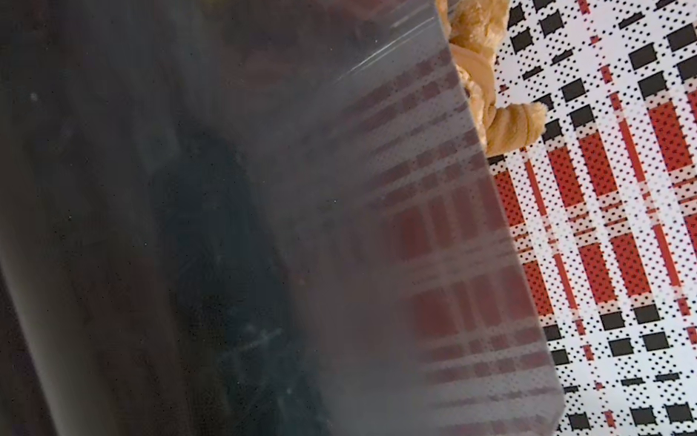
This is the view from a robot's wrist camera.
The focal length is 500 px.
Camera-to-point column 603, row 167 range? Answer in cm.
I'd say 66.7 cm.
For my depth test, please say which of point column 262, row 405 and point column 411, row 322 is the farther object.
Point column 411, row 322 is deeper.
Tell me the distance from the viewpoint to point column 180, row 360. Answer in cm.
It's roughly 7.5 cm from the lens.
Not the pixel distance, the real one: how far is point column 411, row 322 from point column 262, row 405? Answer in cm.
6.1 cm or so.
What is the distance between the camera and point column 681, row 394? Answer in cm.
Somewhere near 63.2 cm.
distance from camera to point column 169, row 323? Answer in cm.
Estimated at 7.6 cm.
